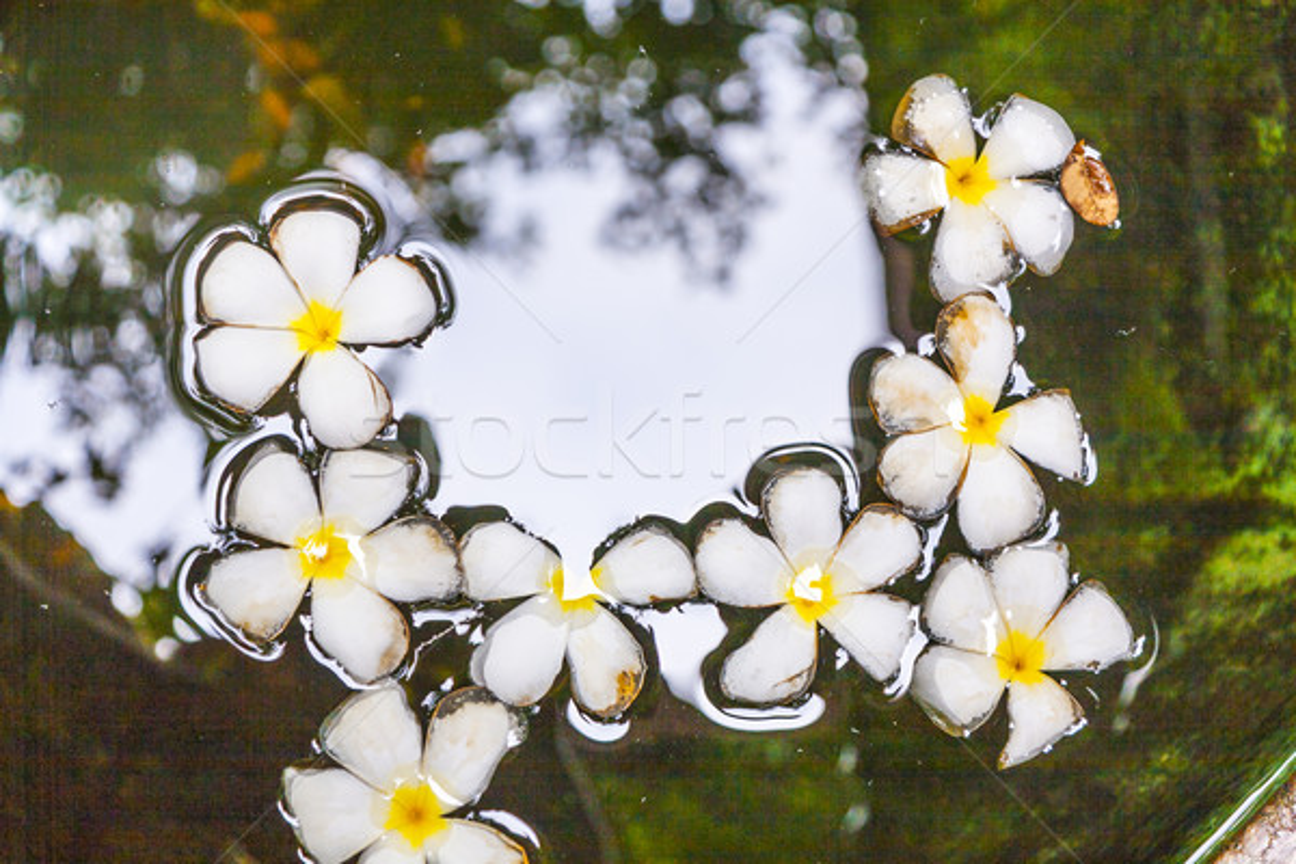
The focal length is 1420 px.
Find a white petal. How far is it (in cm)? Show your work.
Pixel: (467, 741)
Edge pixels: (450, 795), (484, 692)
Size in the image = √((484 - 450)² + (795 - 692)²) = 108 px
Real size ≈ 3.3 cm
Distance = focal length · real size / size in the image = 1420 · 3.3 / 108 = 43.4 cm
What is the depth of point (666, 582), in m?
0.431
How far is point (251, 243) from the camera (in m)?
0.442
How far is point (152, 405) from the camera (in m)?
0.441
